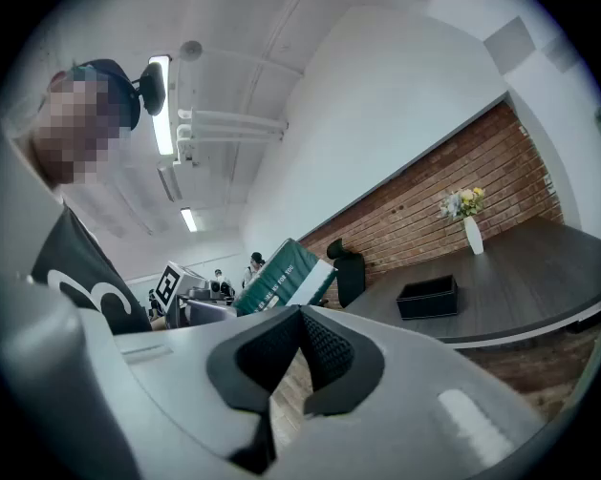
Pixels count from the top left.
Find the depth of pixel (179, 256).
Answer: Approximately 3.31 m
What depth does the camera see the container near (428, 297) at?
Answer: Approximately 0.34 m
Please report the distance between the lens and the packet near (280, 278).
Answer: Approximately 0.15 m
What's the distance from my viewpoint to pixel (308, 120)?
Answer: Approximately 1.26 m
